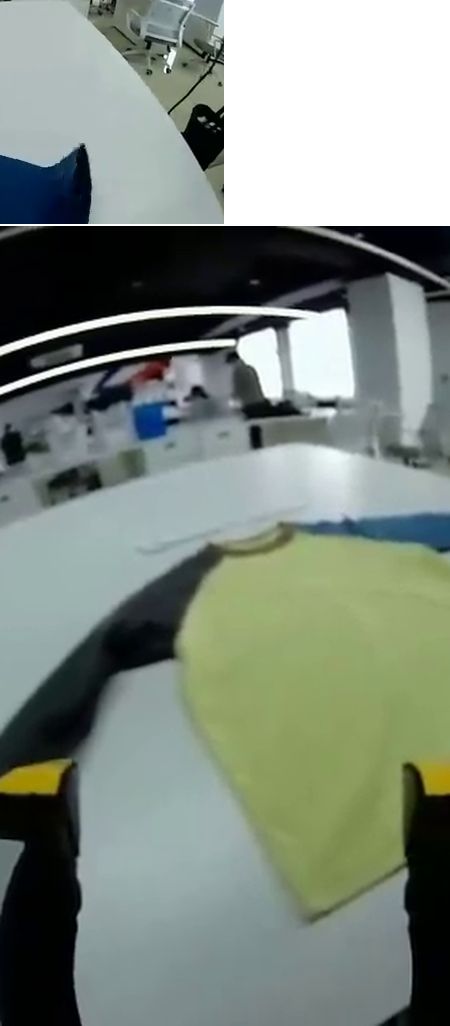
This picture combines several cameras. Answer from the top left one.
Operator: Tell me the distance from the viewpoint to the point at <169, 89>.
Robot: 84.7 inches
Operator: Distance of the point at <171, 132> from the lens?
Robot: 9.8 inches
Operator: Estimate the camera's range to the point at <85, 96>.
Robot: 10.3 inches
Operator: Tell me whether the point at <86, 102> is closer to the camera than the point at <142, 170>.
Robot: No
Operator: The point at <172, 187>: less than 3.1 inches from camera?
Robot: No
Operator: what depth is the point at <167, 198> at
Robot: 6.8 inches
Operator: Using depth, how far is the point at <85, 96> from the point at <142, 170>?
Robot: 4.7 inches
